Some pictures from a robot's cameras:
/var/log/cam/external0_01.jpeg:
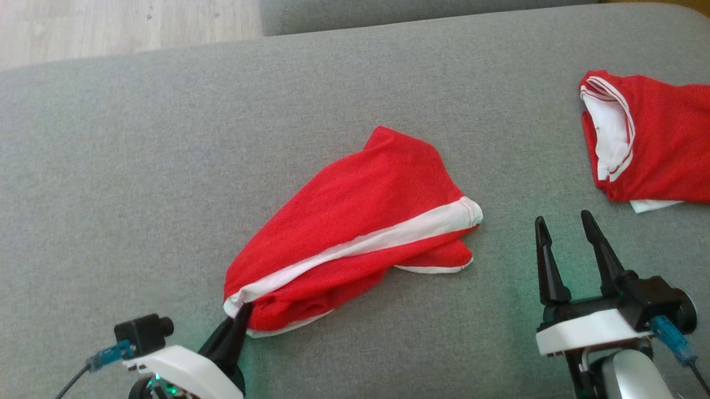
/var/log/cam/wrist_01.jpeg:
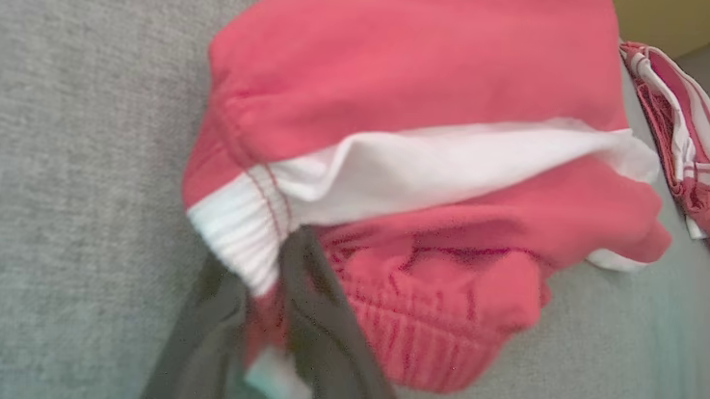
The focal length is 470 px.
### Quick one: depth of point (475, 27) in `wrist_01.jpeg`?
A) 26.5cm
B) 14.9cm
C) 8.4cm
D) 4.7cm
B)

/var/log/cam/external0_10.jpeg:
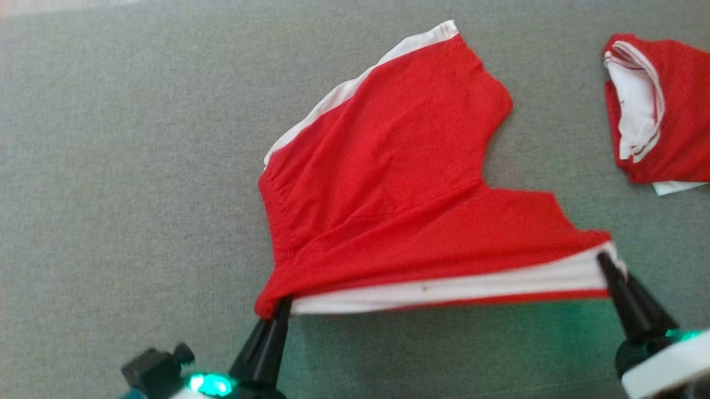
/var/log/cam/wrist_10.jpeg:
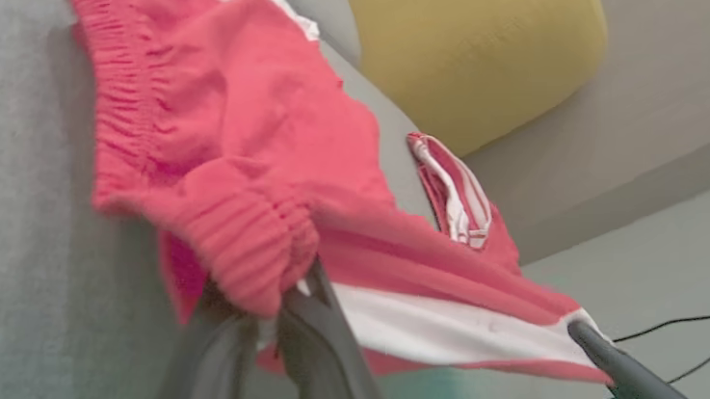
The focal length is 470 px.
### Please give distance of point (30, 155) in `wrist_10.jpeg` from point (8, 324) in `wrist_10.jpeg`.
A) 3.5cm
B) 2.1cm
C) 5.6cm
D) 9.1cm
C)

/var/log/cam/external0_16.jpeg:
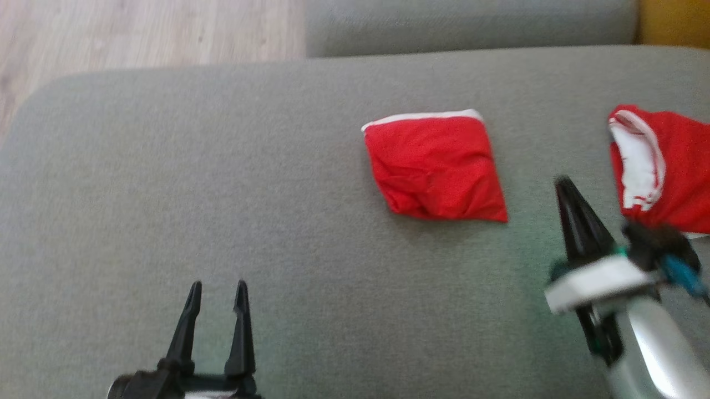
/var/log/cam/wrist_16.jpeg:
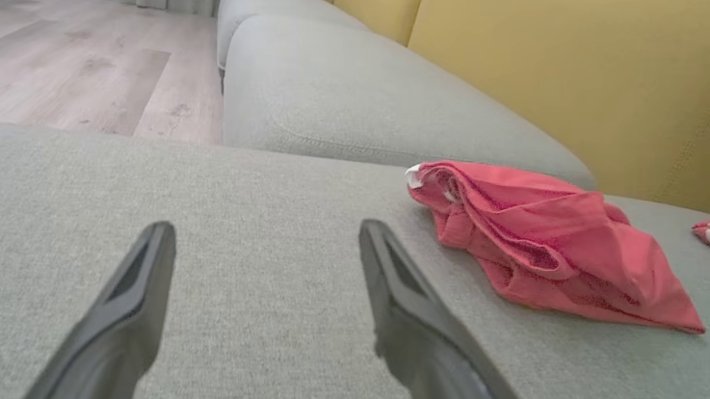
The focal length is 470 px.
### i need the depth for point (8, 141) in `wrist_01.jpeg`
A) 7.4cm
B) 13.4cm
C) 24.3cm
A)

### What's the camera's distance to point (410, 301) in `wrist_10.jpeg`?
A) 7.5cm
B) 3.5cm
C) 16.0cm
C)

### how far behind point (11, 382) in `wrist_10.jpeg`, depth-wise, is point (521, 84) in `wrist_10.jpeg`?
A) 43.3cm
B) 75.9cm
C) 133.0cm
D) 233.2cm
B)

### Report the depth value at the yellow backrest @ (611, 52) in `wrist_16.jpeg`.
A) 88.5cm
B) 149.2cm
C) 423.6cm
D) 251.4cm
A)

